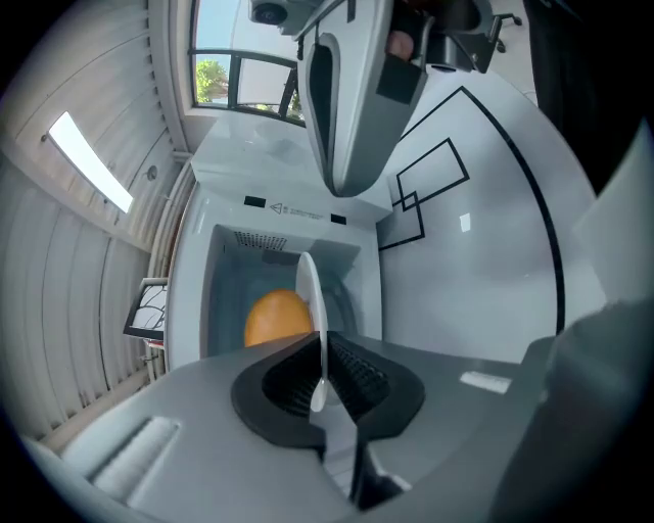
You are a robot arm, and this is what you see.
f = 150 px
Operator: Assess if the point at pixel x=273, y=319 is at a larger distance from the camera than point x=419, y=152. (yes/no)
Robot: No.
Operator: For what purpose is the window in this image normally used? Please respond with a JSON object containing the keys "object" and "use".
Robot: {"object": "window", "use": "letting in daylight and providing a view outside"}
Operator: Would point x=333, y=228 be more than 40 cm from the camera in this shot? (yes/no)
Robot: No.
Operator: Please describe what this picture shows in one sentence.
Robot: A gripper with dark, ridged jaws holds a thin white disc edge-on above a white basin that contains a rounded orange object, in a room with pale walls.
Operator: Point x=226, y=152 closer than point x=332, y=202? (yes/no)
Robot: Yes.
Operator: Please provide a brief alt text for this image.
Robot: Gripper holding a white disc over a basin
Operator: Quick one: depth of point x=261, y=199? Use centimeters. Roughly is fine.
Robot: 16 cm.
